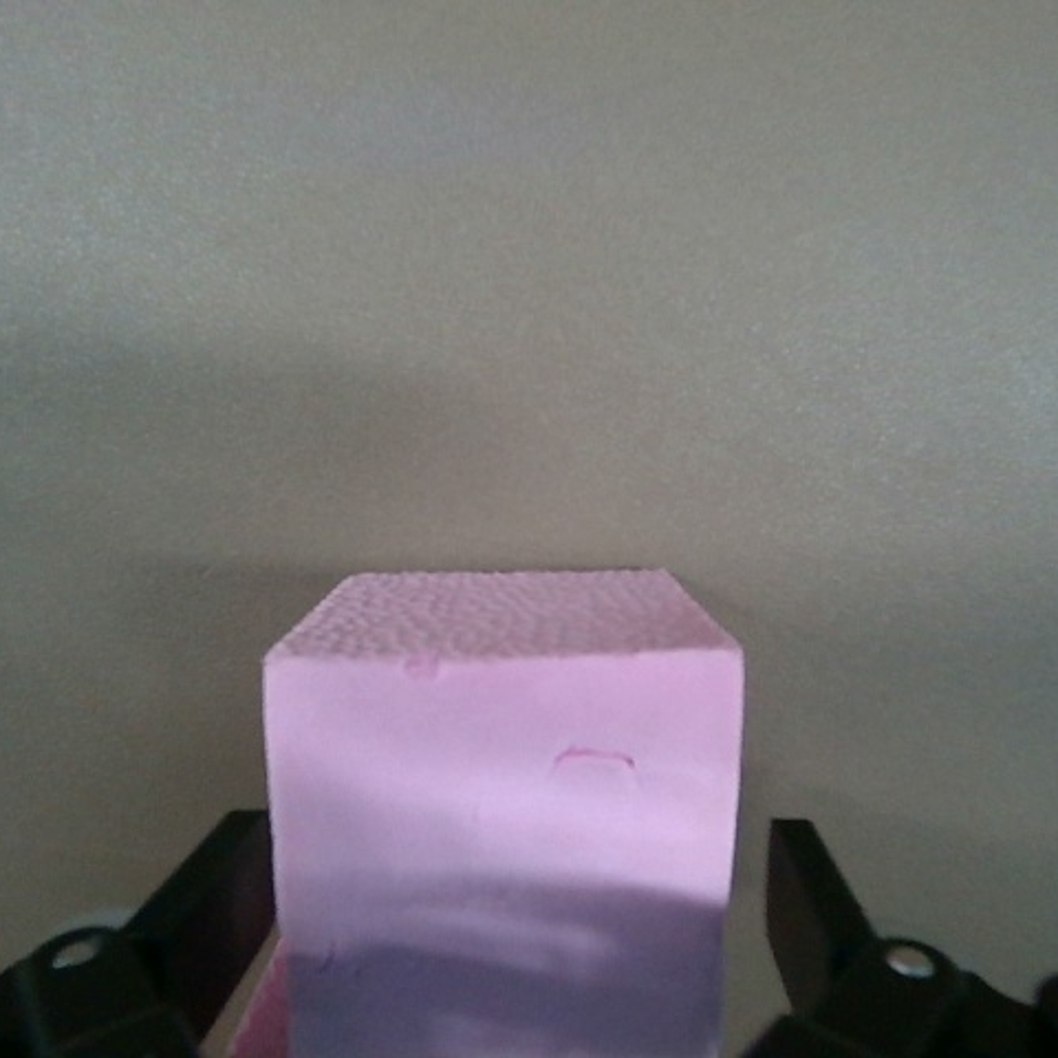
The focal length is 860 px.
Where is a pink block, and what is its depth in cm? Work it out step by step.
Location: (503, 750)
Edge pixels: (272, 814), (735, 814)
Size in pixels = 735 - 272 = 463 px
Actual size ~ 5.7 cm
Depth = focal length * actual size / size in pixels = 860 * 5.7 / 463 = 10.6 cm
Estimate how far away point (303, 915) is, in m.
0.11
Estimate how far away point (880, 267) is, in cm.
15.7
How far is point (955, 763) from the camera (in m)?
0.17
